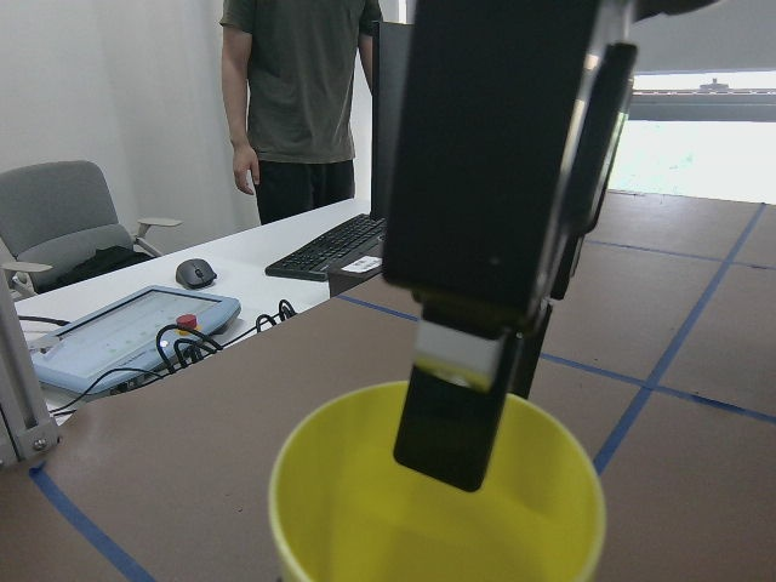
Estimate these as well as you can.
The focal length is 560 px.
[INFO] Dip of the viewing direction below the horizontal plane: 22 degrees
